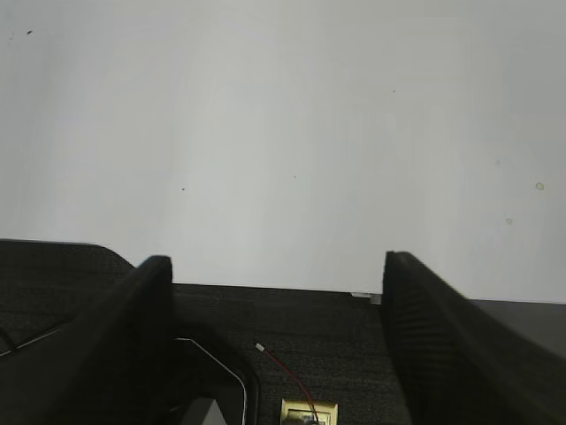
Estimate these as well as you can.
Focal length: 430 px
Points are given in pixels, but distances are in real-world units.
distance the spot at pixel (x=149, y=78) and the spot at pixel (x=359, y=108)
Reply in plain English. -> Approximately 16.2 centimetres.
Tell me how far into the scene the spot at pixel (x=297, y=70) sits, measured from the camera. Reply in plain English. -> I'd say 33.8 centimetres.
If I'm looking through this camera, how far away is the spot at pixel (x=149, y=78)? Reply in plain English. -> The depth is 33.2 centimetres.
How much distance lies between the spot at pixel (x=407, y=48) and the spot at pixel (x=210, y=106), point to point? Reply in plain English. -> It's about 16.2 centimetres.
